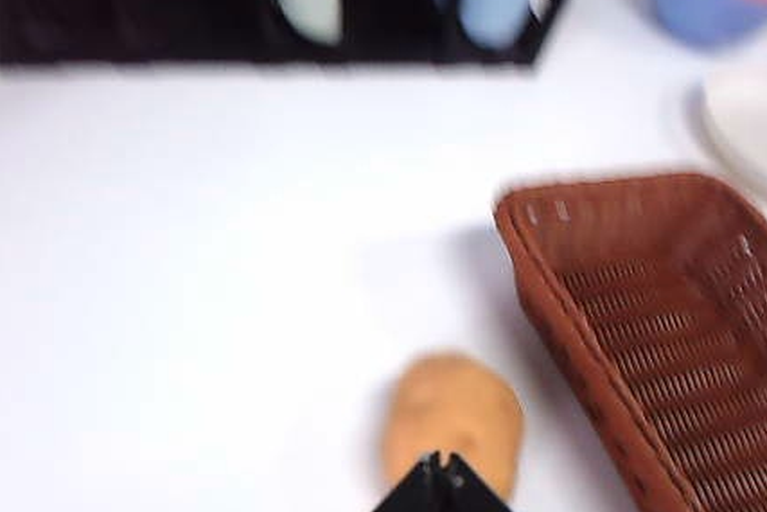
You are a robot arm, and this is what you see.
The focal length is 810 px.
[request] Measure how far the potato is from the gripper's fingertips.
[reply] Around 0.221 metres
